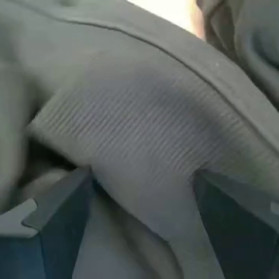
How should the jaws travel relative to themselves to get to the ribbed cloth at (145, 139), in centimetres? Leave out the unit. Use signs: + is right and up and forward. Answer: -0.1, 2.0, -0.1
